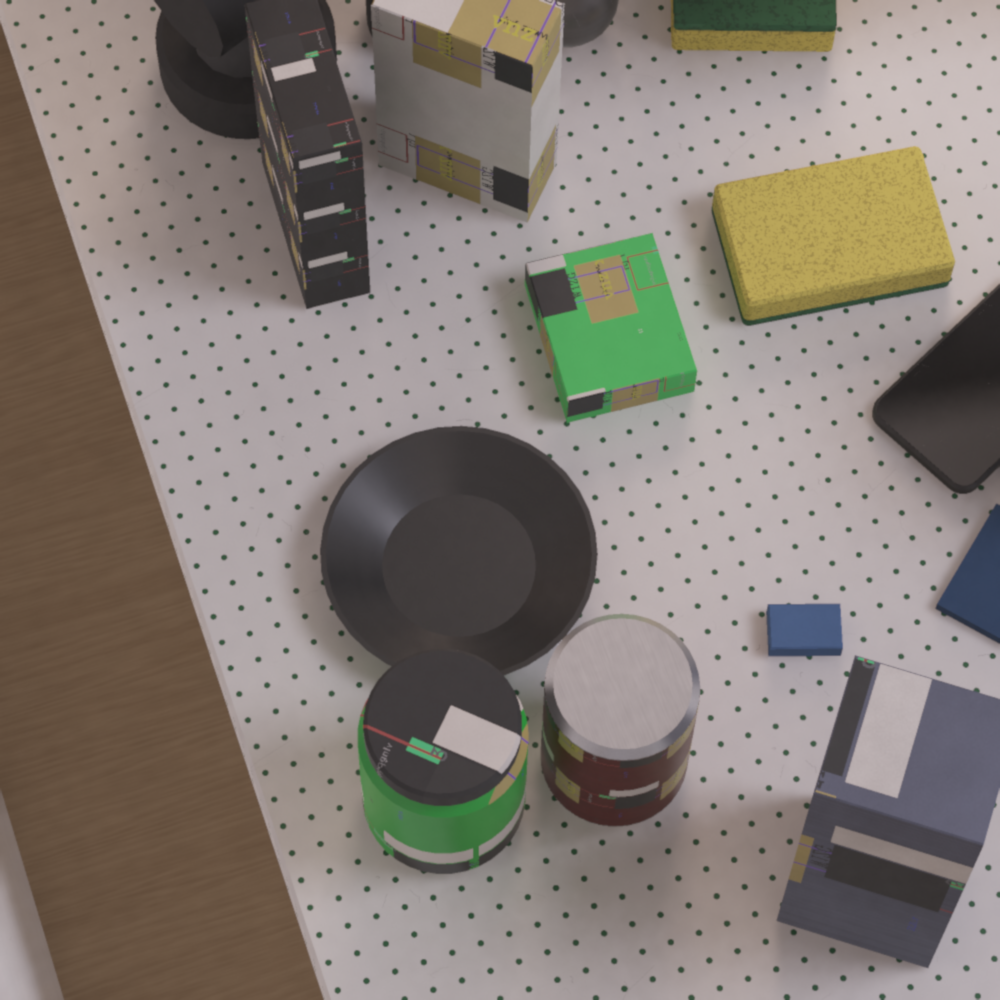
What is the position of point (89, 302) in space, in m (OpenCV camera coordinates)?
(-0.299, -0.144, 2.530)

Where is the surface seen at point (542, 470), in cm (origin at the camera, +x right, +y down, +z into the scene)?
(2.2, -1.5, 179.1)

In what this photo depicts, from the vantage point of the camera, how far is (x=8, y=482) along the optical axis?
2.473 meters

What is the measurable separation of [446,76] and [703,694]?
339 mm

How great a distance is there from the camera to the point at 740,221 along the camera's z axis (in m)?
1.840

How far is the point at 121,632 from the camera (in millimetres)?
2429

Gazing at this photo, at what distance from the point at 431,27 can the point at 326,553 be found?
0.271 meters

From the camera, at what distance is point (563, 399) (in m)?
1.812

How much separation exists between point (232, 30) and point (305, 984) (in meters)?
0.790

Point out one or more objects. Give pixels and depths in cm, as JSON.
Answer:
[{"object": "box", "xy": [610, 327], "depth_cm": 181.4}]

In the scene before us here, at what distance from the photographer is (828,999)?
170.1cm

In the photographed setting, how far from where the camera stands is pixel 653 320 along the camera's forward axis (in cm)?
181.6

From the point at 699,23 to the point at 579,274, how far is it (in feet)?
0.545

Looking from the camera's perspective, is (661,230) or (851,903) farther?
(661,230)

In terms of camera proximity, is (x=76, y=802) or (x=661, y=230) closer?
(x=661, y=230)

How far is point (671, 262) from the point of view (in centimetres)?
186.0

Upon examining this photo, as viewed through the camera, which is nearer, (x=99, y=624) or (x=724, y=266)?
(x=724, y=266)

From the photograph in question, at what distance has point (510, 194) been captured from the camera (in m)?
1.847
